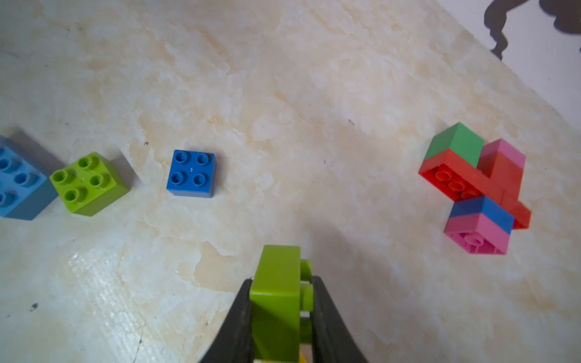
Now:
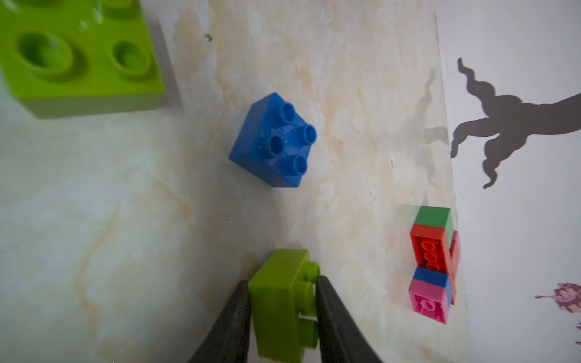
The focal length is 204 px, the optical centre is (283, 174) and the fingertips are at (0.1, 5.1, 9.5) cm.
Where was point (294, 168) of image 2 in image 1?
[194, 183]
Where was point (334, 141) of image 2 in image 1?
[260, 143]
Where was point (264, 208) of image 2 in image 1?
[208, 213]
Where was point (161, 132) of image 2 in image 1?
[135, 199]
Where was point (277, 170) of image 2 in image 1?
[188, 190]
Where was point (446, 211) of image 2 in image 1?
[454, 127]
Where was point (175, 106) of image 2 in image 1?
[139, 184]
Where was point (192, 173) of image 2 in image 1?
[156, 211]
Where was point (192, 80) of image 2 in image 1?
[143, 168]
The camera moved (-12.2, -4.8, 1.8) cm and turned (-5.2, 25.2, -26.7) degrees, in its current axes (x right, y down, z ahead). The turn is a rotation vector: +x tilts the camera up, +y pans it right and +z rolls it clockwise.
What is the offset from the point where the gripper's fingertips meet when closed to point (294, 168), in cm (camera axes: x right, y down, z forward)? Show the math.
Same point in image 1: (194, 183)
Lens distortion: small
Corrected for the turn = (194, 183) rotated by (5.2, -25.2, 26.7) degrees = (66, 81)
Parallax in x = 66 - 294 = -228 px
Pixels from centre = 66 - 283 = -217 px
Depth = (focal length * move right - pixels from centre * move ahead) / parallax = (204 * (-12.2) - (-217) * 1.8) / (-228) = (-2488.8 - (-390.6)) / (-228) = -2098.2 / (-228) = 9.2 cm
Right of the camera = (x - centre x) * depth / focal length = (294 - 283) * 9.2 / 204 = 0.5 cm
Down from the camera = (y - centre y) * depth / focal length = (168 - 174) * 9.2 / 204 = -0.3 cm
From the fingertips = (right, down, depth) - fingertips = (0.5, -0.3, 9.2) - (0.1, 5.1, 9.5) = (0.4, -5.4, -0.3) cm
Between the fingers? no
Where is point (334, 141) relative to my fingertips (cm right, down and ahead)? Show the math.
Same point in image 1: (260, 143)
Lens distortion: small
Corrected for the turn = (260, 143) rotated by (5.2, -25.2, 26.7) degrees = (185, 87)
Parallax in x = 185 - 334 = -149 px
Pixels from centre = 185 - 283 = -98 px
Depth = (focal length * move right - pixels from centre * move ahead) / parallax = (204 * (-12.2) - (-98) * 1.8) / (-149) = (-2488.8 - (-176.4)) / (-149) = -2312.4 / (-149) = 15.5 cm
Right of the camera = (x - centre x) * depth / focal length = (334 - 283) * 15.5 / 204 = 3.9 cm
Down from the camera = (y - centre y) * depth / focal length = (141 - 174) * 15.5 / 204 = -2.5 cm
From the fingertips = (right, down, depth) - fingertips = (3.9, -2.5, 15.5) - (0.1, 5.1, 9.5) = (3.8, -7.6, 6.0) cm
Between the fingers? no
